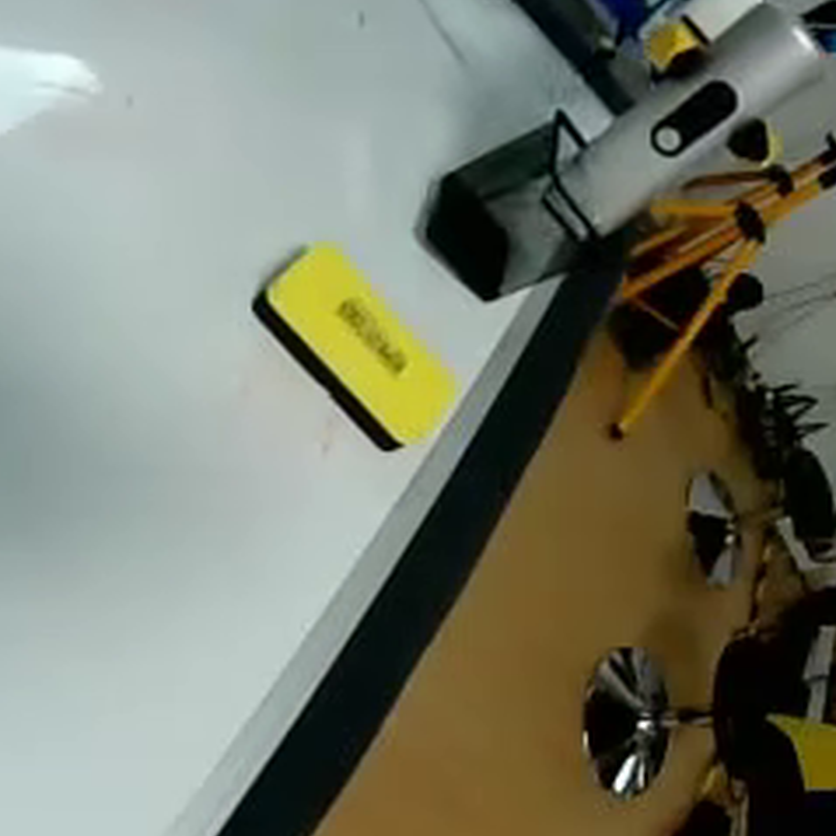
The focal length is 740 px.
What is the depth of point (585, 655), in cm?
157.4
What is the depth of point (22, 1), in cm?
35.2
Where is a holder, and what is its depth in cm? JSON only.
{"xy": [498, 208], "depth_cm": 43.3}
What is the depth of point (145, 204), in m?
0.356
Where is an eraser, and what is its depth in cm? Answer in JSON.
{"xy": [362, 344], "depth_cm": 37.0}
